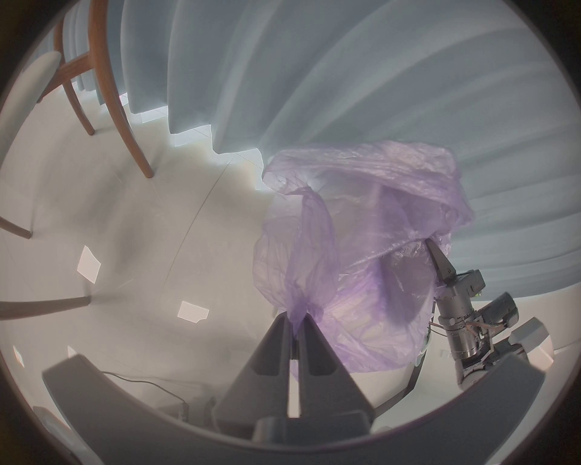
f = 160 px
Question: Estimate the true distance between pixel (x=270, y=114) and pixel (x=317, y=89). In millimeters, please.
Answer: 147 millimeters

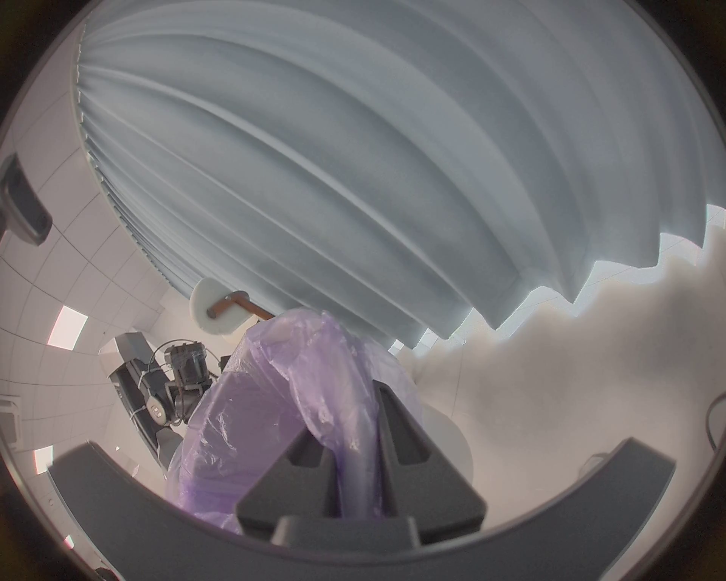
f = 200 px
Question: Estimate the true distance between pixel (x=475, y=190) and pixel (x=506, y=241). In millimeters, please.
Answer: 140 millimeters

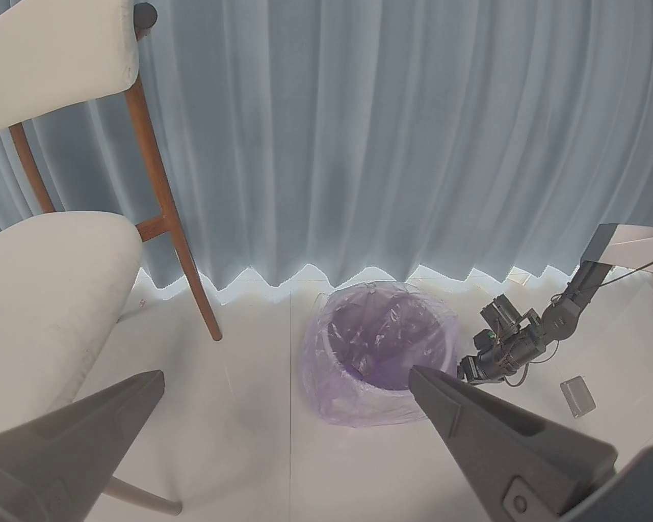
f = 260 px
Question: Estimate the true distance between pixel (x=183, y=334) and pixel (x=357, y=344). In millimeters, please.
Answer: 471 millimeters

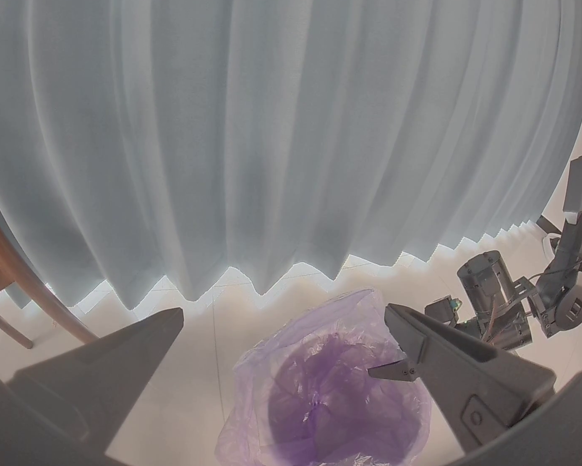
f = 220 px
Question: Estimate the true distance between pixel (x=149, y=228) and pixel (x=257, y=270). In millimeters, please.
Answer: 274 millimeters

